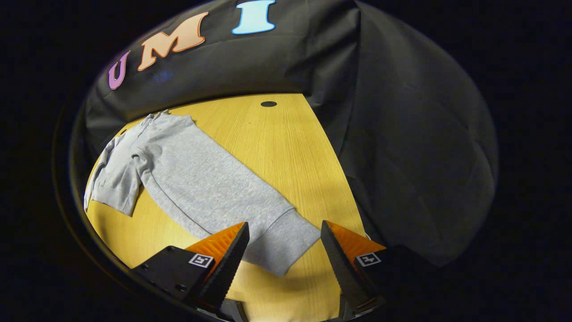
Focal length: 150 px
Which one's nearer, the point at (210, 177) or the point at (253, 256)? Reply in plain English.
Looks like the point at (253, 256).
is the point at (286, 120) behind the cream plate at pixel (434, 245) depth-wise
I don't see a cream plate.
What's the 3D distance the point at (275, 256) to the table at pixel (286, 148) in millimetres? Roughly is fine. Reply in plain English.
Estimated: 226 millimeters.
